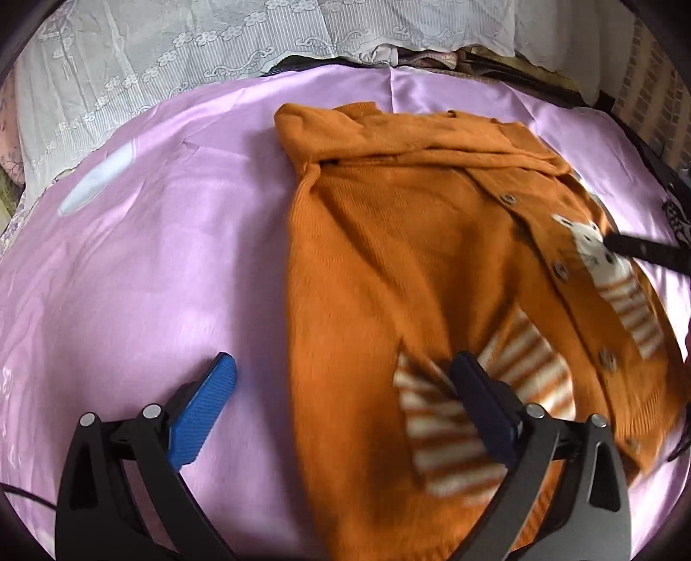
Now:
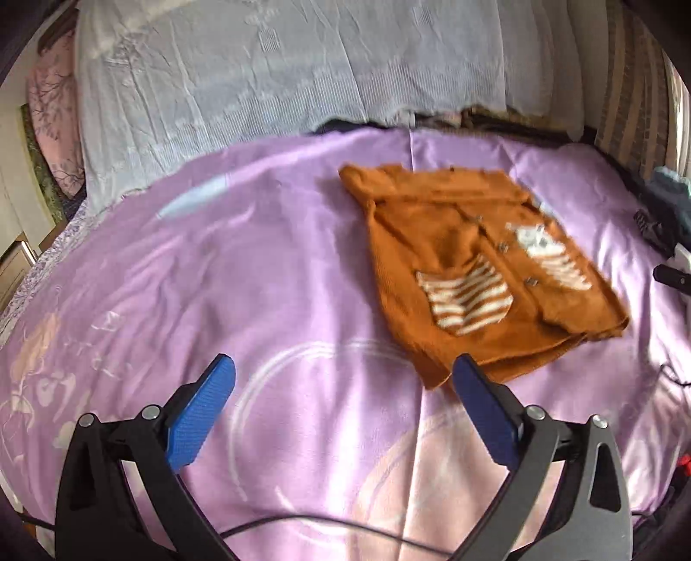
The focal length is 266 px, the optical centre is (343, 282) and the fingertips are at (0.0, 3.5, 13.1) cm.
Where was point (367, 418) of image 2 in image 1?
out of view
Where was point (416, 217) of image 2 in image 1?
[395, 193]
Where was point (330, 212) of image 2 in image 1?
[247, 186]
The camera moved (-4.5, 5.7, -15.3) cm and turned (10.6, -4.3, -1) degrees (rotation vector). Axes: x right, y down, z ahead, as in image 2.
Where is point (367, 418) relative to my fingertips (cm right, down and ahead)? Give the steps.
Same point in image 1: out of view, so can't triangulate
Depth by eye ≈ 15.3 cm
Right of the camera ≈ 1.6 cm
Down from the camera ≈ 8.6 cm
Offset = (right, down, depth) - fingertips = (1.6, 8.6, 15.3) - (0.0, 3.5, 13.1) = (1.6, 5.1, 2.2) cm
Between the fingers? no
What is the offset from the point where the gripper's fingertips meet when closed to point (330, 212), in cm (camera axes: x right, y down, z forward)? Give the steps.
Same point in image 1: (247, 186)
Lens distortion: too large to triangulate
Depth by eye ≈ 35.0 cm
Right of the camera ≈ -1.7 cm
Down from the camera ≈ -9.5 cm
Offset = (right, down, depth) - fingertips = (-1.7, -9.5, 35.0) - (0.0, 3.5, 13.1) = (-1.7, -13.0, 21.9) cm
Between the fingers? no
